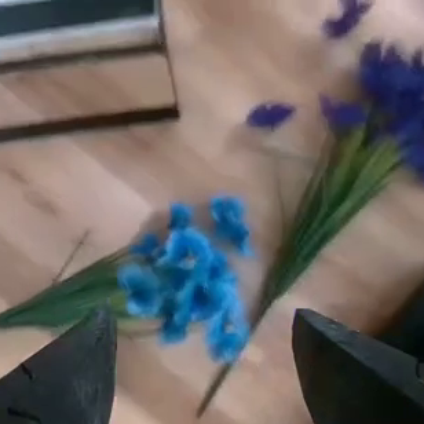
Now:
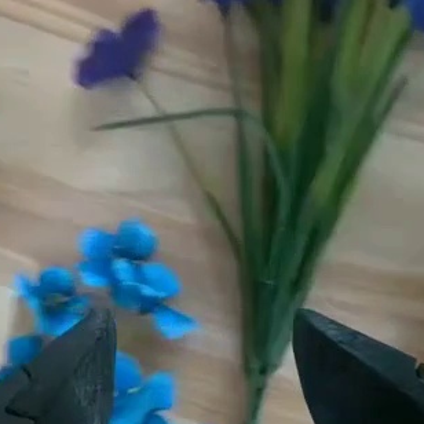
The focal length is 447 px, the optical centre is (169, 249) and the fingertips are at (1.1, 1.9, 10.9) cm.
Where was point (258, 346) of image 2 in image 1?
[278, 279]
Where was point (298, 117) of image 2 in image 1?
[339, 183]
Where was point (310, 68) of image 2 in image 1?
[352, 164]
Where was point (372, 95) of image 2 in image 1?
[371, 185]
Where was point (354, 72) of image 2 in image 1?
[368, 173]
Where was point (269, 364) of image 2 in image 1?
[278, 292]
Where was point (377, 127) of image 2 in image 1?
[369, 199]
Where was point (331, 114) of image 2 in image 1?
[353, 186]
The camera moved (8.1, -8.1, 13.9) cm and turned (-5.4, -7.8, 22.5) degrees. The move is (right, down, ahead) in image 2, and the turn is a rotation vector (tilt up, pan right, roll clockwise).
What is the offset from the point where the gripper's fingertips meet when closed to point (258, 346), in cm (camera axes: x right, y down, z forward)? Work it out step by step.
Same point in image 1: (278, 279)
Lens distortion: small
With the camera's turn undone = (278, 279) rotated by (5.4, 7.8, -22.5) degrees = (339, 180)
Shift in y = 180 - 346 = -166 px
Pixels from centre = 180 - 249 = -69 px
Depth = (focal length × move down - pixels from centre × move ahead) / shift = (447 × (-8.1) - (-69) × 13.9) / (-166) = (-3620.7 - (-959.1)) / (-166) = -2661.6 / (-166) = 16.0 cm
Right of the camera = (x - centre x) × depth / focal length = (258 - 169) × 16.0 / 447 = 3.2 cm
Down from the camera = (y - centre y) × depth / focal length = (346 - 249) × 16.0 / 447 = 3.5 cm
Offset = (right, down, depth) - fingertips = (3.2, 3.5, 16.0) - (1.1, 1.9, 10.9) = (2.1, 1.6, 5.1) cm
Would closing now pinch that exact spot? no
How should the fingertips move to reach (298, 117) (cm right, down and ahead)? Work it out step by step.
Same point in image 1: (339, 183)
Lens distortion: small
With the camera's turn undone = (339, 183) rotated by (5.4, 7.8, -22.5) degrees = (366, 57)
Shift in x = 366 - 298 = 68 px
Pixels from centre = 366 - 169 = 197 px
Depth = (focal length × move right - pixels from centre × move ahead) / shift = (447 × 8.1 - 197 × 13.9) / 68 = (3620.7 - 2738.3) / 68 = 882.4 / 68 = 13.0 cm
Right of the camera = (x - centre x) × depth / focal length = (298 - 169) × 13.0 / 447 = 3.8 cm
Down from the camera = (y - centre y) × depth / focal length = (117 - 249) × 13.0 / 447 = -3.8 cm
Offset = (right, down, depth) - fingertips = (3.8, -3.8, 13.0) - (1.1, 1.9, 10.9) = (2.7, -5.7, 2.1) cm
Would closing now pinch that exact spot? no
